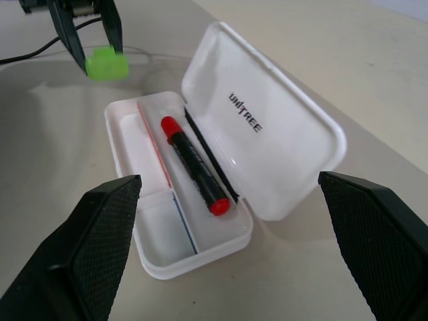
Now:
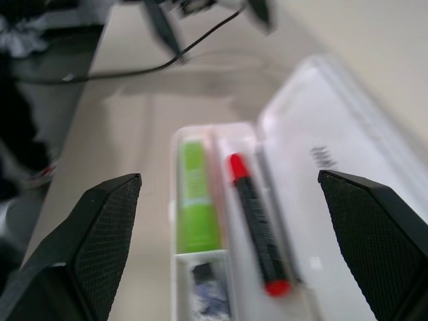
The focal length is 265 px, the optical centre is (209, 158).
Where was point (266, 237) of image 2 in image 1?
[204, 172]
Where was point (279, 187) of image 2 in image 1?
[208, 136]
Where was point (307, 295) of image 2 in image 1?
[244, 207]
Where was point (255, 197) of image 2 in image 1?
[191, 145]
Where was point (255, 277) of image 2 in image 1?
[202, 206]
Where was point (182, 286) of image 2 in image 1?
[140, 228]
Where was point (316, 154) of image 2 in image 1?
[232, 100]
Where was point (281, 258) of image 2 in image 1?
[219, 186]
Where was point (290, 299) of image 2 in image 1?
[232, 213]
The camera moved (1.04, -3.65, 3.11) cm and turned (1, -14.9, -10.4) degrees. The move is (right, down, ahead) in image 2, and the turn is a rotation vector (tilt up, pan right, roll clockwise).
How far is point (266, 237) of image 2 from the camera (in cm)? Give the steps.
Same point in image 1: (204, 172)
Lens distortion: small
With the camera's turn undone = (204, 172) rotated by (-1, 14.9, 10.4) degrees = (271, 182)
Disparity in y = 182 - 237 = -55 px
Pixels from centre = 182 - 158 = 24 px
Depth = (focal length × move down - pixels from centre × move ahead) / disparity = (265 × (-3.65) - 24 × 3.11) / (-55) = (-967.25 - 74.64) / (-55) = -1041.89 / (-55) = 18.9 cm
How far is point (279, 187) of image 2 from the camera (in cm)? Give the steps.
Same point in image 1: (208, 136)
Lens distortion: small
With the camera's turn undone = (208, 136) rotated by (-1, 14.9, 10.4) degrees = (282, 147)
Disparity in y = 147 - 187 = -40 px
Pixels from centre = 147 - 158 = -11 px
Depth = (focal length × move down - pixels from centre × move ahead) / disparity = (265 × (-3.65) - (-11) × 3.11) / (-40) = (-967.25 - (-34.21)) / (-40) = -933.04 / (-40) = 23.3 cm
